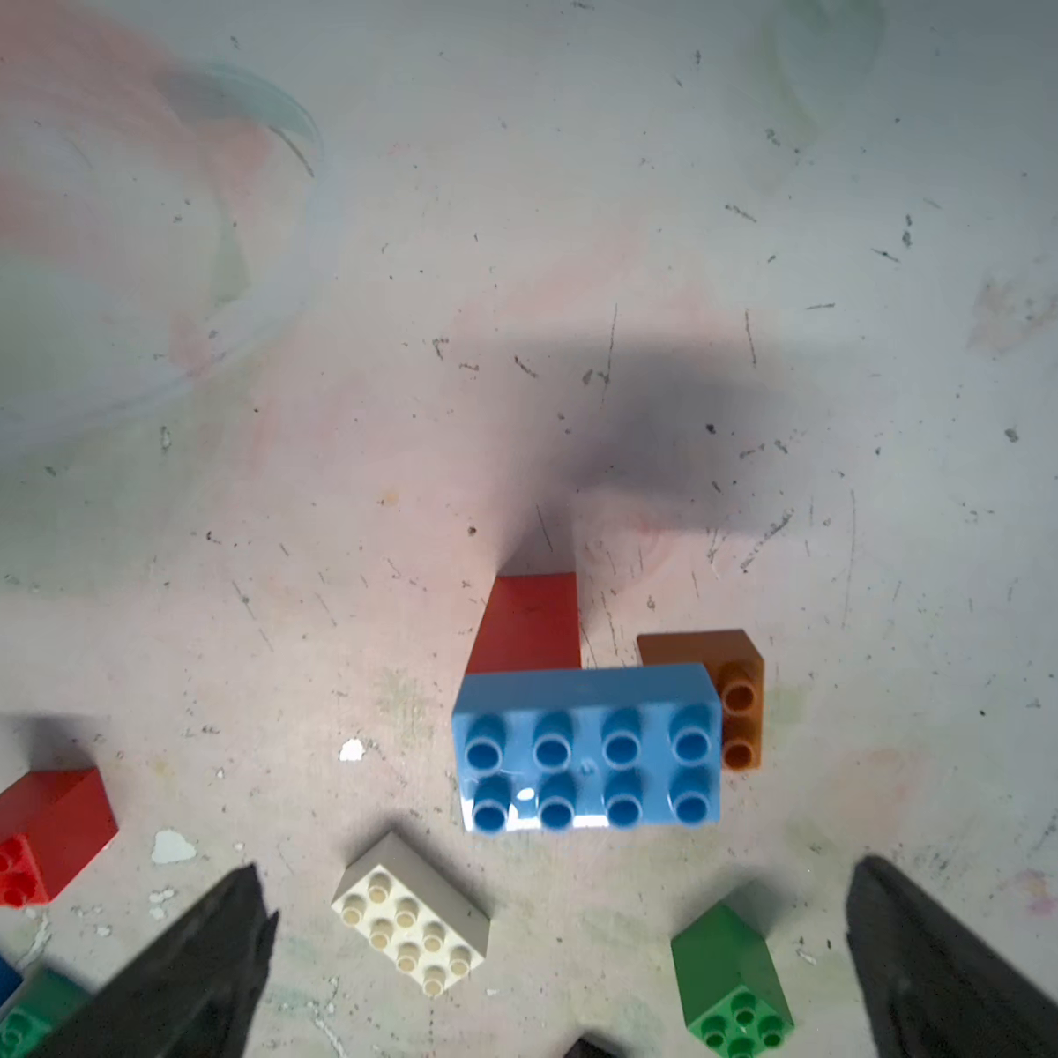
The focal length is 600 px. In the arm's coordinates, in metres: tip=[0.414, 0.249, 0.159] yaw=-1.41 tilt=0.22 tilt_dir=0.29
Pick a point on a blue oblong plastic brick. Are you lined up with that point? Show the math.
Blue oblong plastic brick: pixel (655, 707)
Going straight down, the gripper lands at: (553, 724)
Offset right in the image ≈ 0.024 m
Offset up in the image ≈ 0.004 m
Image right, in the arm's axes = (cos(yaw), sin(yaw)) = (cos(-1.41), sin(-1.41)) = (0.160, -0.987)
Image up, in the arm's axes = (-sin(yaw), cos(yaw)) = (0.987, 0.160)
Move = offset right · image right + offset up · image up = 0.024 · (0.160, -0.987) + 0.004 · (0.987, 0.160) = (0.008, -0.023) m
Goal = tip + move = (0.414, 0.249) + (0.008, -0.023) = (0.422, 0.226) m
Distance to move = √(0.008² + (-0.023)²) = 0.024 m
Lined up (within 0.02 m)? 0.024 ≥ 0.02, so no
